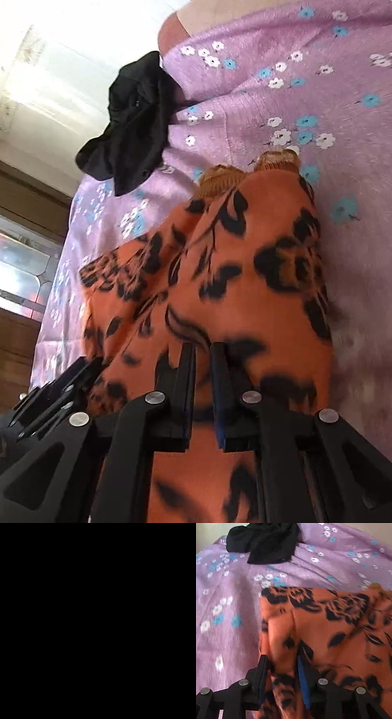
> Measure how far the purple flowered bedsheet at [197, 617] and the spot at [277, 546] are from each other. Give it in centimeters. Just the number.
29.6
> Tell me how far into the scene the purple flowered bedsheet at [197, 617] sits, measured from the camera. Give it in centimeters. Just the number.
20.0
> is the crumpled black garment at [266, 540] closer than 80 cm to the camera
(Y/N)
Y
